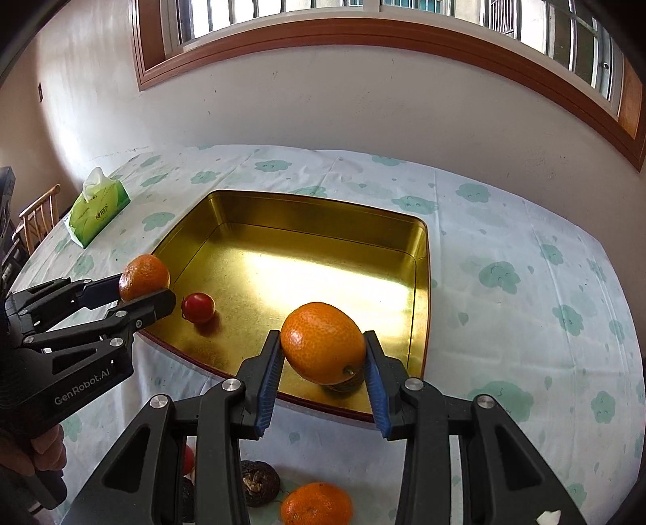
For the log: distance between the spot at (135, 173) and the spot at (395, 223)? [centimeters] ~63.2 cm
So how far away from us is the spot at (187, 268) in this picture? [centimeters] ~24.7 cm
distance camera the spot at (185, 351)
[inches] ~7.3 in
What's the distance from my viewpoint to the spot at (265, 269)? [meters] ~0.244 m
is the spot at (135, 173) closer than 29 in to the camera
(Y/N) Y
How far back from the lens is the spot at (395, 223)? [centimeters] ~22.2 cm
